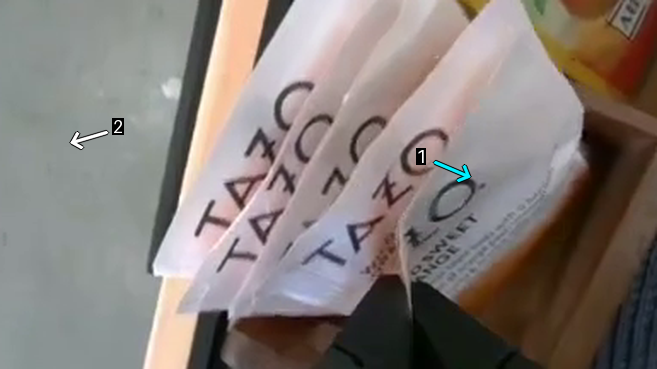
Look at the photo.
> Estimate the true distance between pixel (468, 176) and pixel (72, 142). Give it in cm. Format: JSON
{"value_cm": 116.3}
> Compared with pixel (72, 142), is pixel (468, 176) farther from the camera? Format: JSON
{"value": false}
